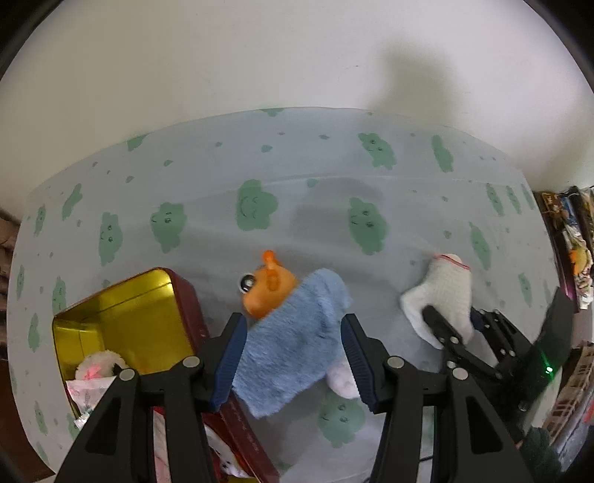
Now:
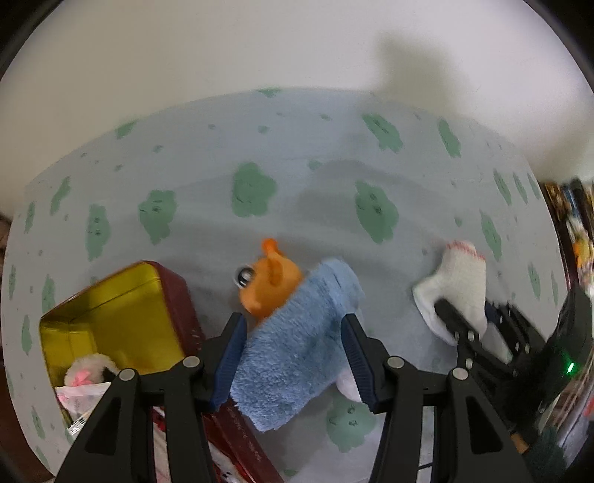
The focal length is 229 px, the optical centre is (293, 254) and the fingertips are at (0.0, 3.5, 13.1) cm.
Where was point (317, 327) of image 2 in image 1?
[306, 326]
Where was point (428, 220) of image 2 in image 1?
[417, 233]
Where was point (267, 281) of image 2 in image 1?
[265, 287]
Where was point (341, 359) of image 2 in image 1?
[328, 356]
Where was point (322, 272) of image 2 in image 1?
[314, 280]
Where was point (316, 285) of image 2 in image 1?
[308, 291]
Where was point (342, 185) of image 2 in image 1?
[337, 201]
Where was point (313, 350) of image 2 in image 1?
[303, 345]
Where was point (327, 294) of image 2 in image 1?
[318, 299]
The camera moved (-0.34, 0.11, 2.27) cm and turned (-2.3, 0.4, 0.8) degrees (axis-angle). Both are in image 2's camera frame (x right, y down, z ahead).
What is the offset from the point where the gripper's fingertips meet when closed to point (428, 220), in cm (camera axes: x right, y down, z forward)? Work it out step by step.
In image 1: (417, 233)
Lens distortion: too large to triangulate
Depth ≈ 21.3 cm
Right of the camera ≈ 14.4 cm
Down from the camera ≈ -3.6 cm
From the fingertips = (right, down, depth) - fingertips = (14.4, -3.6, 21.3) - (0.0, 3.5, 13.1) = (14.4, -7.1, 8.2) cm
Would the fingertips close on that exact spot? no
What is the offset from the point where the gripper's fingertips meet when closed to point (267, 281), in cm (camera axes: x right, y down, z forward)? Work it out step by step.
In image 1: (265, 287)
Lens distortion: small
Corrected for the turn = (265, 287) rotated by (2.3, -0.4, -0.8) degrees = (264, 278)
Disparity in x = 264 - 267 = -3 px, too small to triangulate
Depth ≈ 14.3 cm
Right of the camera = (x - centre x) * depth / focal length = (267 - 293) * 14.3 / 229 = -1.6 cm
Down from the camera = (y - centre y) * depth / focal length = (281 - 254) * 14.3 / 229 = 1.7 cm
From the fingertips = (right, down, depth) - fingertips = (-1.6, 1.7, 14.3) - (0.0, 3.5, 13.1) = (-1.6, -1.8, 1.2) cm
Would the fingertips close on that exact spot? no
